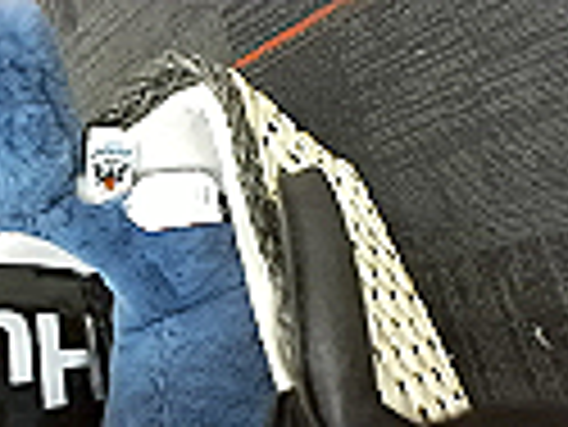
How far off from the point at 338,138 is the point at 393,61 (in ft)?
0.252

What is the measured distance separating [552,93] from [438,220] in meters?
0.113

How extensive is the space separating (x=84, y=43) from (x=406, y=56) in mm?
477

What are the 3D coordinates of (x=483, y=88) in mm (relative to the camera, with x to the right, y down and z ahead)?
(148, -93, 309)

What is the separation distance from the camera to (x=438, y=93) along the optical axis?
12.76 inches

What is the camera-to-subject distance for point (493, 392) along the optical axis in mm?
292

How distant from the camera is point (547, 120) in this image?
0.289 metres

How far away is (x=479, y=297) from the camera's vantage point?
11.82 inches

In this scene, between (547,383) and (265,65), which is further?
(265,65)

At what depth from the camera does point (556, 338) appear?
278 millimetres

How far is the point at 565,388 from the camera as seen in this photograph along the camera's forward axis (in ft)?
0.896

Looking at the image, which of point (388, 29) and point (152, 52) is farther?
point (152, 52)

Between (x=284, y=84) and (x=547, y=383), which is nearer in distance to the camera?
(x=547, y=383)

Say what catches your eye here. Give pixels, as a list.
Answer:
- blue plush (2, 124)
- basket (379, 306)

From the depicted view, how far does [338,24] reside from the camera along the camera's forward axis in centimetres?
37.0

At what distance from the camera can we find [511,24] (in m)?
0.304

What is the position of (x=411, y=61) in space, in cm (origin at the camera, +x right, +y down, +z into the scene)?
(10.4, -12.5, 33.6)

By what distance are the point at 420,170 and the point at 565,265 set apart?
0.115 m
